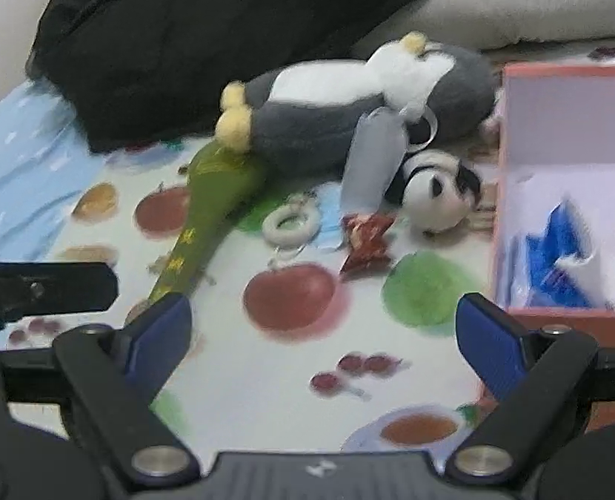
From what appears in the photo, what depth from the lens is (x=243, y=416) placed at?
1.358 ft

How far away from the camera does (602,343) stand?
27.4cm

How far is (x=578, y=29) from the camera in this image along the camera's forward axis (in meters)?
0.728

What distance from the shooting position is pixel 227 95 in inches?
26.27

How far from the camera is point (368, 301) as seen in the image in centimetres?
48.1

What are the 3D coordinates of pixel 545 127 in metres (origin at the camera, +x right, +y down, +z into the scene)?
(0.258, -0.126, 0.546)

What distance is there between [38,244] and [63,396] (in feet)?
2.062

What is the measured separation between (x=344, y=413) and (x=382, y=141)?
0.262m

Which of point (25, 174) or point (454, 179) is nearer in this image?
point (454, 179)

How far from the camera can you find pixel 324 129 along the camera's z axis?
1.869 ft

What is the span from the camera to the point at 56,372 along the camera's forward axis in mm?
84

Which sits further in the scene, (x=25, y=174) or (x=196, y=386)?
(x=25, y=174)

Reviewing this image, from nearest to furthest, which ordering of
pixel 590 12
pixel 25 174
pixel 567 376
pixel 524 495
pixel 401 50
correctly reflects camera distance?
1. pixel 524 495
2. pixel 567 376
3. pixel 401 50
4. pixel 590 12
5. pixel 25 174

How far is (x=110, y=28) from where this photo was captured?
741mm

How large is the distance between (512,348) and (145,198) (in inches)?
24.83

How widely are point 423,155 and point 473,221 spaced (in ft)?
0.283

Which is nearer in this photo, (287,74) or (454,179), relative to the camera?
(454,179)

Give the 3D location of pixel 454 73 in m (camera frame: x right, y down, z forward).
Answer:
(0.165, -0.195, 0.578)

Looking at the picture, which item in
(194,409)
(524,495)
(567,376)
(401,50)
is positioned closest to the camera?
(524,495)

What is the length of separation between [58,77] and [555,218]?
29.37 inches

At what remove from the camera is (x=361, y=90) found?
1.941 ft

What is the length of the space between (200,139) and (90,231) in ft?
0.685

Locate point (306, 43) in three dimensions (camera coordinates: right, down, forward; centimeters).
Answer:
(-0.2, -27.8, 71.0)
